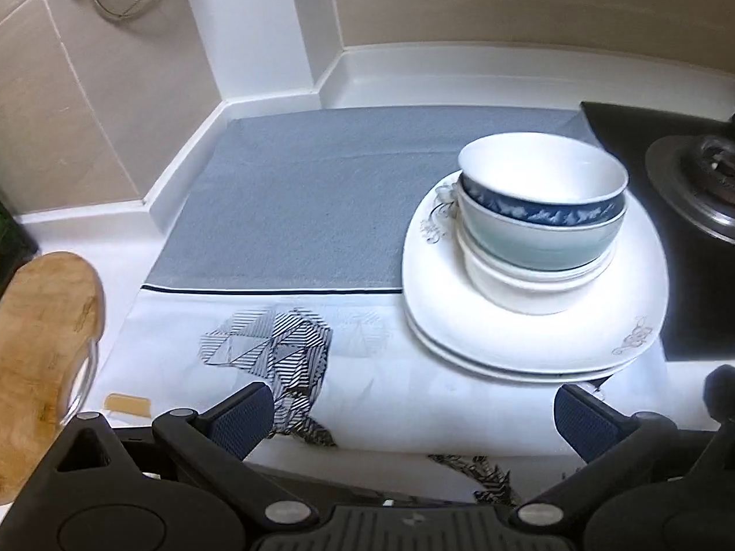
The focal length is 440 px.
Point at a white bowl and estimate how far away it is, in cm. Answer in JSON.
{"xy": [523, 244], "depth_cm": 29.2}
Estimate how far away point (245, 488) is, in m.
0.07
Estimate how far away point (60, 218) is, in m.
0.45
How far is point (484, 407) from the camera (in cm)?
32.8
